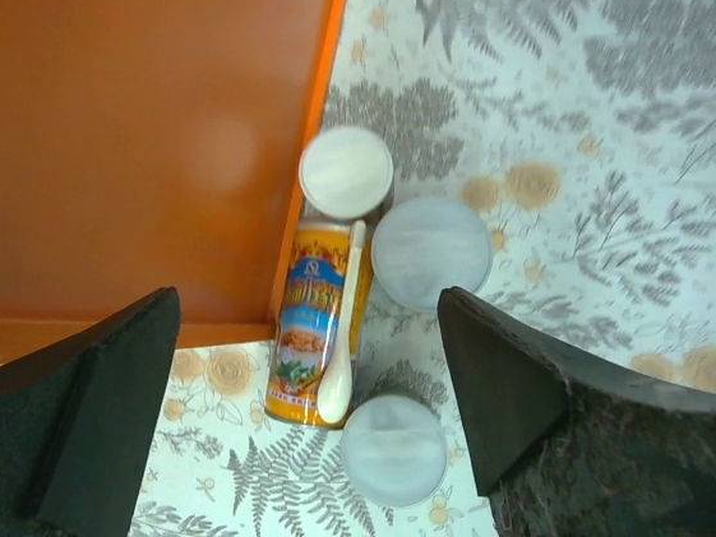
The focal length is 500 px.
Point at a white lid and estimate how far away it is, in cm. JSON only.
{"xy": [346, 163], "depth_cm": 34.8}
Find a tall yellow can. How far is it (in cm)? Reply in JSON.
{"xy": [317, 268], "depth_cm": 34.7}
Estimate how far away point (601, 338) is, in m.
0.36
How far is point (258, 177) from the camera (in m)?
0.34
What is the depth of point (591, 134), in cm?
39.2
